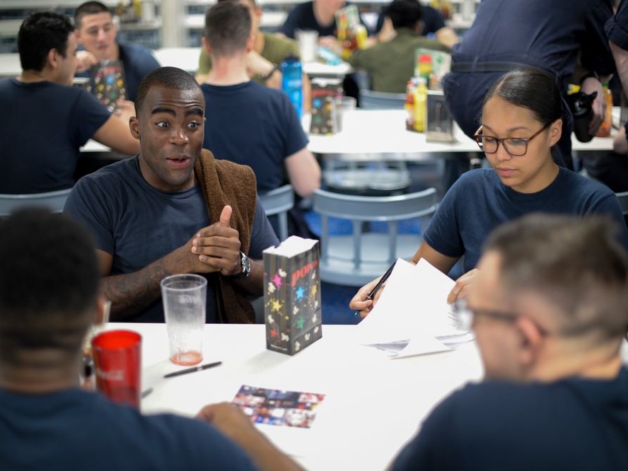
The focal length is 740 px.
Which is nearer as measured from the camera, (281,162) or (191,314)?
(191,314)

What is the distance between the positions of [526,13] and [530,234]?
7.65ft

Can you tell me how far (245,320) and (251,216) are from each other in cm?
32

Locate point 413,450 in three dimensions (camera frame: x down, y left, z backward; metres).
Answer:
(0.28, -0.13, -0.96)

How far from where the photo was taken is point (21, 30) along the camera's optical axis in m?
3.27

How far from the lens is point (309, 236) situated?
3625 mm

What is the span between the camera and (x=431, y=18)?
7.05 metres

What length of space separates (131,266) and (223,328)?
1.51 feet

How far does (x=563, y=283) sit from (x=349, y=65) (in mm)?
5477

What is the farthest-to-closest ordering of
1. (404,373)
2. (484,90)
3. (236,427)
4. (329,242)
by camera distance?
(329,242) → (484,90) → (404,373) → (236,427)

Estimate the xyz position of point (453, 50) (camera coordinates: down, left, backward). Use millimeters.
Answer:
(-836, -632, -3340)

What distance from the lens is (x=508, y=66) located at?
3046 mm

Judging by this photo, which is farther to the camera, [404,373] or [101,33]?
[101,33]

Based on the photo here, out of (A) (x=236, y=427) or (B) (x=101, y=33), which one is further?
(B) (x=101, y=33)

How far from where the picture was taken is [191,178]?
7.27ft

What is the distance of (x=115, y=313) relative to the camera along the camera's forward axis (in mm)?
2000

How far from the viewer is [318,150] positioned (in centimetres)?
371

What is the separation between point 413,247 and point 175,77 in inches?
71.0

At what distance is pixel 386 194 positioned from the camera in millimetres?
4736

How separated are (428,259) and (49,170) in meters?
1.86

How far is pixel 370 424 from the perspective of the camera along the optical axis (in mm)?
1387

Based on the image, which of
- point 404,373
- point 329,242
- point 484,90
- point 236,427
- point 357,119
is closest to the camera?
point 236,427

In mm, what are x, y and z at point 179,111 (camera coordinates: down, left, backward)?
(-357, 388, -2131)
